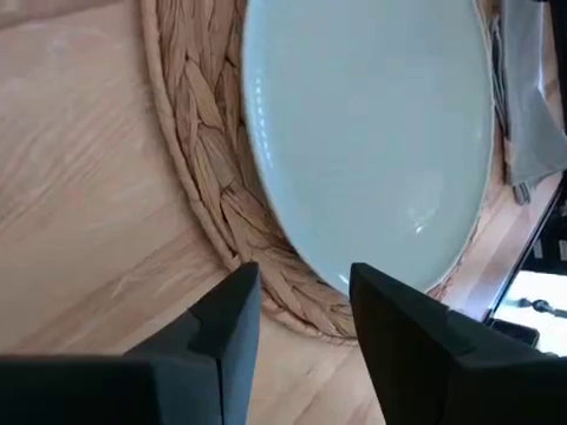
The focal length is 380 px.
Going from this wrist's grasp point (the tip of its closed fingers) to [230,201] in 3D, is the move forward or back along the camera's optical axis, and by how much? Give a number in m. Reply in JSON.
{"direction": "forward", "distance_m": 0.085}

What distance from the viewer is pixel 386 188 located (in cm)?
27.5

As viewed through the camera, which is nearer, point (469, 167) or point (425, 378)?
point (425, 378)

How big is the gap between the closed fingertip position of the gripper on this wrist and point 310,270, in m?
0.12

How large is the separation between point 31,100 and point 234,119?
8.8 centimetres

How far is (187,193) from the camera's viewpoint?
0.605ft

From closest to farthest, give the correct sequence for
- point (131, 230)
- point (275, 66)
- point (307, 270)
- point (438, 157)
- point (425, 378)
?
point (425, 378), point (131, 230), point (275, 66), point (307, 270), point (438, 157)

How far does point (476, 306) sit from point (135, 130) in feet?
1.33

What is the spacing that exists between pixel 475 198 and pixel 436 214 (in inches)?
1.93

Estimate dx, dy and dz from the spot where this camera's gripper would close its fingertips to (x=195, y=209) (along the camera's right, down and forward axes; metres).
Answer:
(-0.051, -0.021, 0.076)

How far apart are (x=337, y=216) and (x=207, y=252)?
0.09 m

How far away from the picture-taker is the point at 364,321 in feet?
0.31

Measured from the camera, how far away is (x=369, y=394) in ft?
0.97

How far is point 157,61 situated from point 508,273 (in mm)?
489

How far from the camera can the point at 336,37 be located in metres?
0.24

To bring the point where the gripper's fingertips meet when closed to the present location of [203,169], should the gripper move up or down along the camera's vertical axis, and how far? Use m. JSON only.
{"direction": "up", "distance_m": 0.041}

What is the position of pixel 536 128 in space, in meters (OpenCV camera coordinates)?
(0.350, -0.117, 0.532)

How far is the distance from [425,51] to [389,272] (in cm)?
17.8

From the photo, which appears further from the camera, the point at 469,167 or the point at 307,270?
the point at 469,167

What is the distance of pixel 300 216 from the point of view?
0.711 feet

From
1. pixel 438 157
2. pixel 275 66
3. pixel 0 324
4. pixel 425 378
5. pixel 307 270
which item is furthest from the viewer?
pixel 438 157

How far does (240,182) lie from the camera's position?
7.81 inches

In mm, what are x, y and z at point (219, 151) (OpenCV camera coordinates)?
(-32, -30, 189)

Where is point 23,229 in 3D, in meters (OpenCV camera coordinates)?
(-0.100, 0.007, 0.143)

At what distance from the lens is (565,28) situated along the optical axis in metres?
0.58

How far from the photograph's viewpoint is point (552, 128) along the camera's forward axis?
21.44 inches

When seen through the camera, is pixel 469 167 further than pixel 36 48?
Yes
